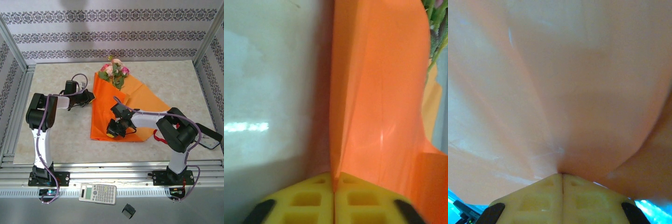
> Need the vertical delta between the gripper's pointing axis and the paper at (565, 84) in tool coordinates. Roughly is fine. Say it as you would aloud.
up: two inches
